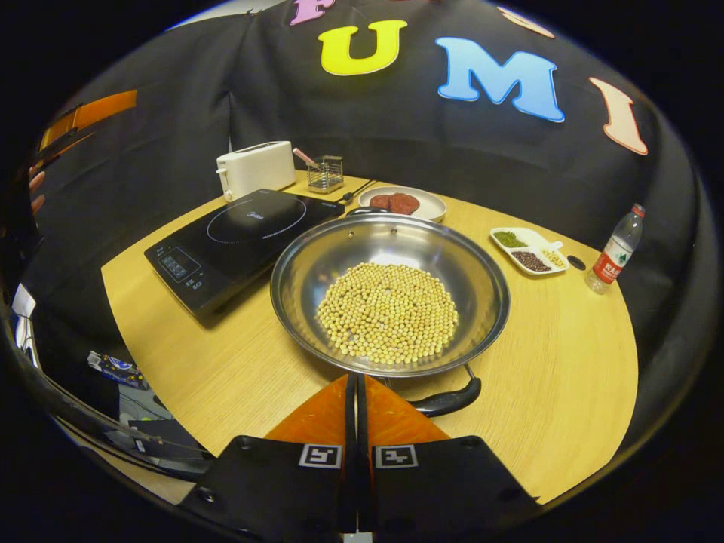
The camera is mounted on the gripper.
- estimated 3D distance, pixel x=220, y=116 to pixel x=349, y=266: 106.5 centimeters
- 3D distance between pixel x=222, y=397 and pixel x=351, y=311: 18.9 centimeters
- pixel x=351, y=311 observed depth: 28.6 centimeters
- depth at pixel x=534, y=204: 53.7 centimeters
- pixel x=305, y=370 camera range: 23.1 centimeters
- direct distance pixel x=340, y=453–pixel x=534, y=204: 74.6 centimeters
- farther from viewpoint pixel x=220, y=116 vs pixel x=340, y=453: pixel x=220, y=116
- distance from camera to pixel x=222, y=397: 19.2 centimeters
